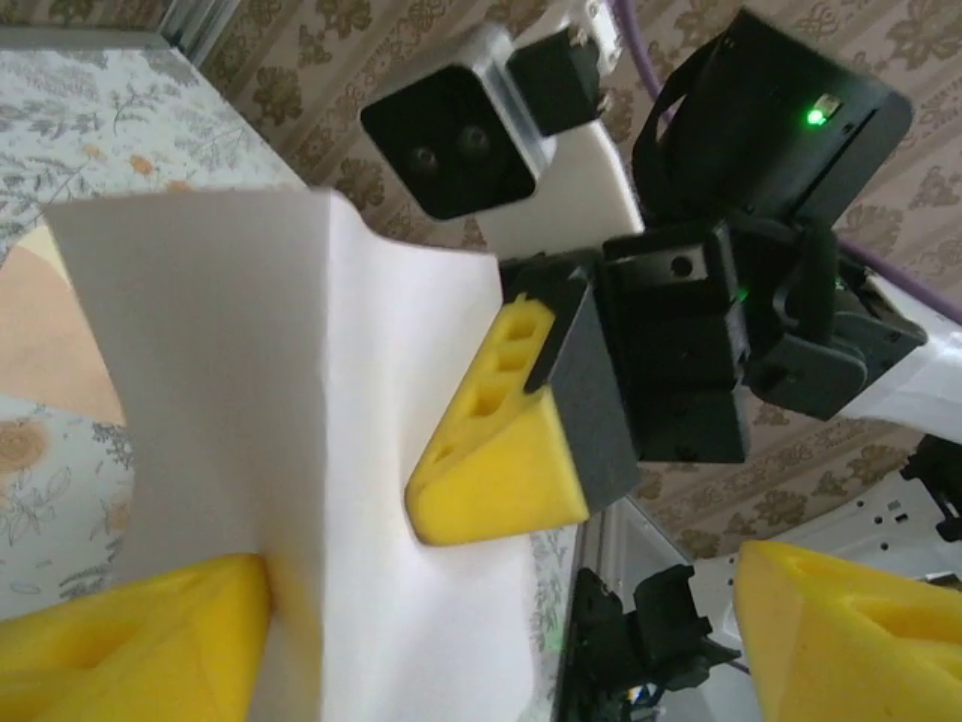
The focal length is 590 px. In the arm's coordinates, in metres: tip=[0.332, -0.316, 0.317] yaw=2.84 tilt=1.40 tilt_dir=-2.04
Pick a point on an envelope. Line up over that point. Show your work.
Envelope: pixel (53, 343)
Going straight down, the gripper lands at: (389, 638)
Gap right in the image ≈ -0.110 m
Gap up in the image ≈ 0.241 m
Image right, in the arm's axes = (cos(yaw), sin(yaw)) = (cos(2.84), sin(2.84)) = (-0.955, 0.297)
Image up, in the arm's axes = (-sin(yaw), cos(yaw)) = (-0.297, -0.955)
Move = gap right * image right + gap up * image up = -0.110 * (-0.955, 0.297) + 0.241 * (-0.297, -0.955) = (0.033, -0.263) m
New position = tip + move = (0.332, -0.316) + (0.033, -0.263) = (0.365, -0.579) m
Length of the move = sqrt(0.033^2 + (-0.263)^2) = 0.265 m
Lined up before the move (within 0.02 m)? 0.265 >= 0.02, so no
